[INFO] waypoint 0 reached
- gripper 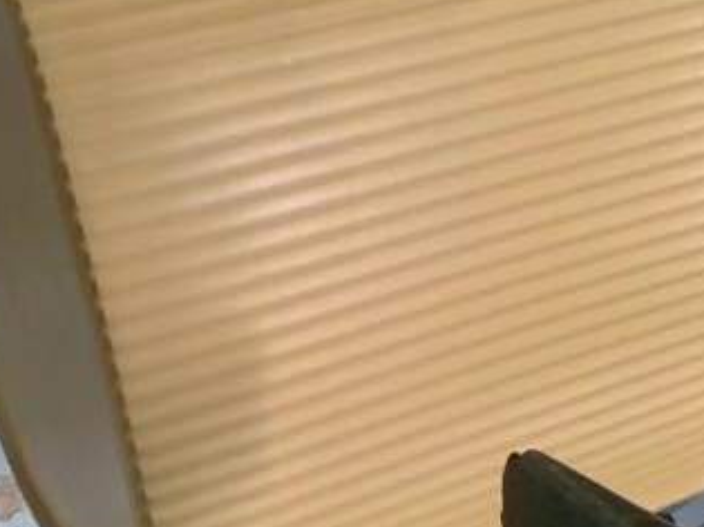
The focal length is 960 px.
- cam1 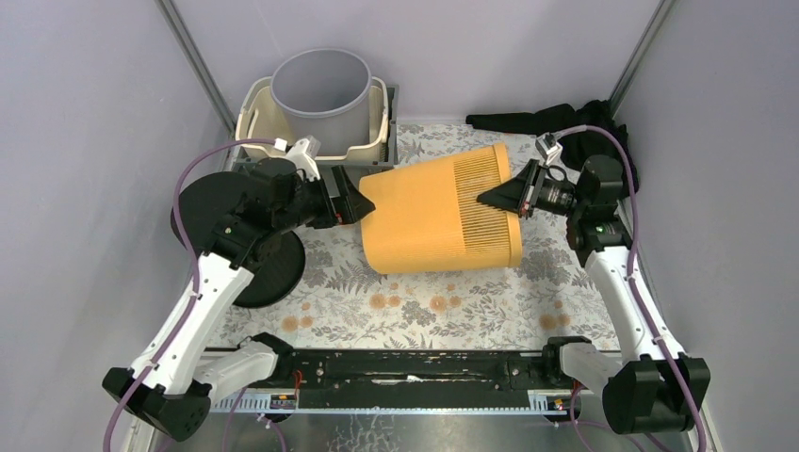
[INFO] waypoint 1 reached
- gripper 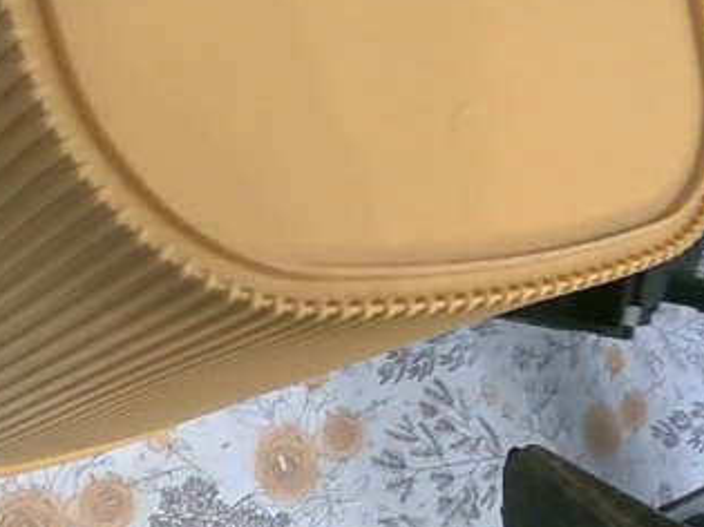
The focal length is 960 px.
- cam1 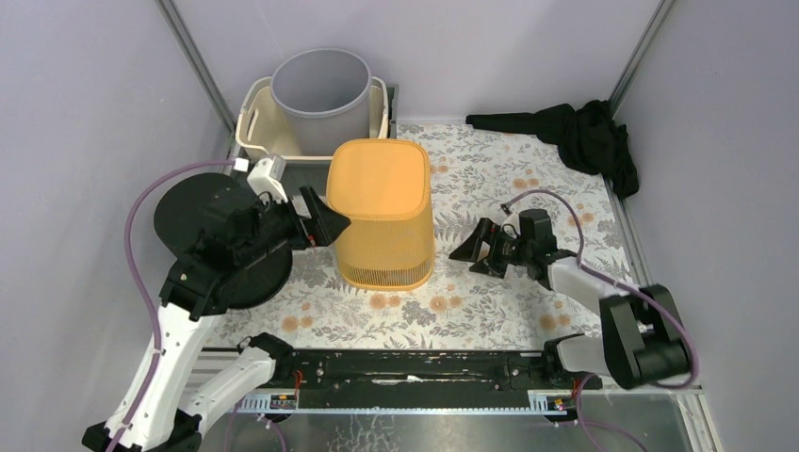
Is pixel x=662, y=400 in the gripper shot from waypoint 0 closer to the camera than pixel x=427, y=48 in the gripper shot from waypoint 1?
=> Nope.
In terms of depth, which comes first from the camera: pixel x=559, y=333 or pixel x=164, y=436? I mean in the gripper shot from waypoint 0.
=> Pixel x=164, y=436.
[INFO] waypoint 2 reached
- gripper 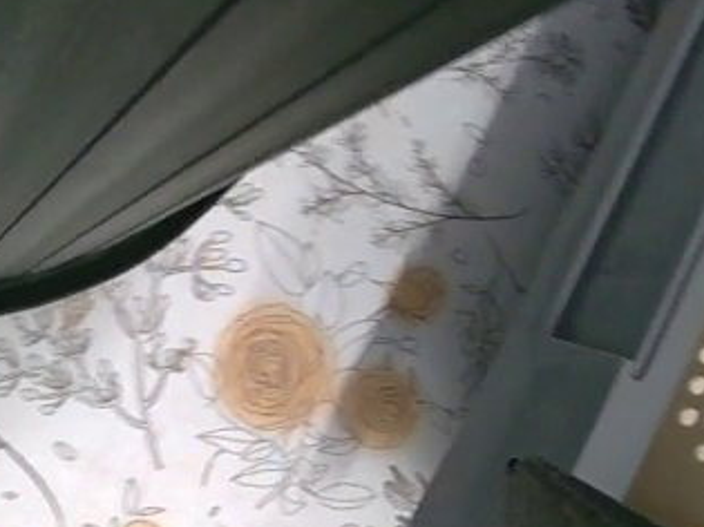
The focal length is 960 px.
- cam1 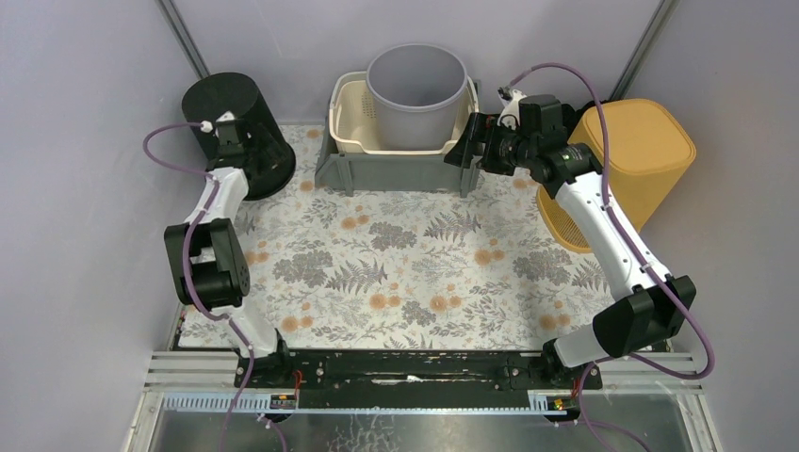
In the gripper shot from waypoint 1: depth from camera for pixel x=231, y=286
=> Roughly 159 mm.
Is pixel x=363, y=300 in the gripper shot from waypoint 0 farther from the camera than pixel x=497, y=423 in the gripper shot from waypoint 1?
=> Nope.
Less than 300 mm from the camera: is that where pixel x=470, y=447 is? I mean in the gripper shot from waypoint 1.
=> Nope.
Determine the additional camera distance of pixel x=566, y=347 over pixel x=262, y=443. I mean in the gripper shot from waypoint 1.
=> Roughly 165 mm.
